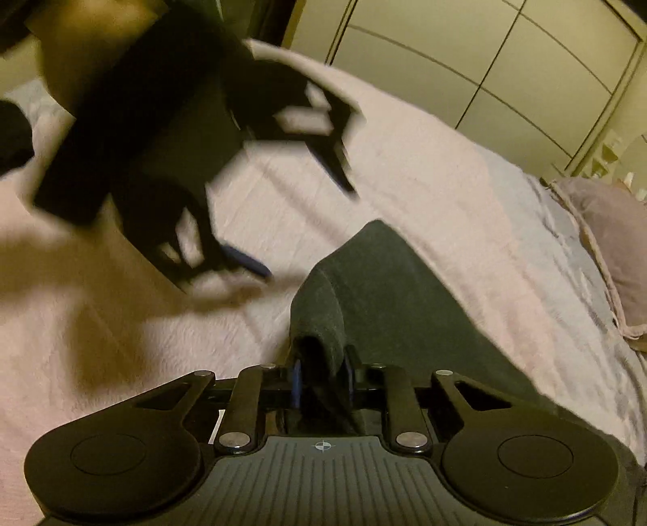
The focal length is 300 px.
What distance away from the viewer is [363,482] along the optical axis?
46 mm

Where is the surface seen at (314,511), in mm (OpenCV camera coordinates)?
(-1, 39, 40)

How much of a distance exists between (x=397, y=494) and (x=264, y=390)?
0.051 metres

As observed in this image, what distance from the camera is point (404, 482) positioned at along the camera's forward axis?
45 mm

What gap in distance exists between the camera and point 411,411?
6.8 cm

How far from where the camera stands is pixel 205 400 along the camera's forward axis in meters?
0.077

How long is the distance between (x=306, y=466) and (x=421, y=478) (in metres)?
0.023

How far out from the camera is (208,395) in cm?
8.0

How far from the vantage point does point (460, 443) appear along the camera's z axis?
54 millimetres

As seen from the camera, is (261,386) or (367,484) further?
(261,386)

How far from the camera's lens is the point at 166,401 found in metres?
0.072

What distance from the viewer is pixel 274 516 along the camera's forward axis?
0.038 metres

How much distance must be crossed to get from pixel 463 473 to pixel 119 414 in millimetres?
80

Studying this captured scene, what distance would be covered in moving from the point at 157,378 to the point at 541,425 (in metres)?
0.182

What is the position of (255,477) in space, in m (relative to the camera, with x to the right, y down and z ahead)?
(-0.012, 0.037, 0.047)

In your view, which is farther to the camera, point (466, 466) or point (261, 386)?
point (261, 386)
